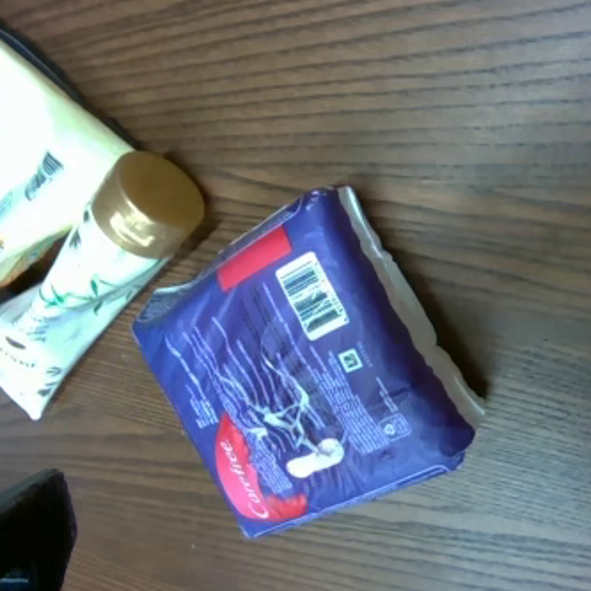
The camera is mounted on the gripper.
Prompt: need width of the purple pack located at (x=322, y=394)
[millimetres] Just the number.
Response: 125

